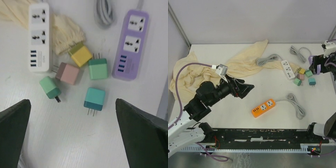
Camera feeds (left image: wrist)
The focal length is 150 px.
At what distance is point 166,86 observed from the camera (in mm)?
370

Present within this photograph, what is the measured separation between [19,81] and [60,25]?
0.167 meters

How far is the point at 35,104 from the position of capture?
355 millimetres

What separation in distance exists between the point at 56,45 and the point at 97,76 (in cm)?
12.3

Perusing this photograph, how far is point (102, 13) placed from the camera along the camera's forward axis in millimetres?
349

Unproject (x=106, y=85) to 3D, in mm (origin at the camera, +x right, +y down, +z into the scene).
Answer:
(52, 3, 363)

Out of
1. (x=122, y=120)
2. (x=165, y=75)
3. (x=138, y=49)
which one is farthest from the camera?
(x=165, y=75)

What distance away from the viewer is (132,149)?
11.0cm

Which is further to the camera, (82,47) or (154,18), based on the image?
(154,18)

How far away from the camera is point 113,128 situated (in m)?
0.355

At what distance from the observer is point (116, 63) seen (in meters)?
0.343

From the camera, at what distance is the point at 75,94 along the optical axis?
360 mm

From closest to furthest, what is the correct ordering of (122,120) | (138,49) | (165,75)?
(122,120) < (138,49) < (165,75)

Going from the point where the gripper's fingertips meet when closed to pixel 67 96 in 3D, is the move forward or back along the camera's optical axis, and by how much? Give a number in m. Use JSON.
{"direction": "forward", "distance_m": 0.210}

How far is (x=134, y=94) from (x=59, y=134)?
0.198 meters

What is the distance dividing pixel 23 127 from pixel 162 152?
0.104 metres

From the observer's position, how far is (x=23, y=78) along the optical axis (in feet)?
1.180

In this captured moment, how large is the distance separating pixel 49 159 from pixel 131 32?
13.54 inches

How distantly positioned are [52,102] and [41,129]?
68mm

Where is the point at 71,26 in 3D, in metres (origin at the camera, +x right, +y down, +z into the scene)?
(-0.029, -0.138, 0.359)

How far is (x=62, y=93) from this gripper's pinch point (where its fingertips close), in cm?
21.4

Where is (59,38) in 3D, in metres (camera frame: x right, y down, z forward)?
(-0.058, -0.107, 0.357)

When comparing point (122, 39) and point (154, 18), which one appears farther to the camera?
point (154, 18)

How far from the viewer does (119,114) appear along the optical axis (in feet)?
0.456

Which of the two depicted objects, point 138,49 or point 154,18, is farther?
point 154,18

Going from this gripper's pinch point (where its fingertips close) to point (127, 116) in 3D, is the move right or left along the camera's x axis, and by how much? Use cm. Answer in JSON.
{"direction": "right", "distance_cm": 4.5}

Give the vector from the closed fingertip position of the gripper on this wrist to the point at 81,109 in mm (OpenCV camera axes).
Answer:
(7, 42, 208)
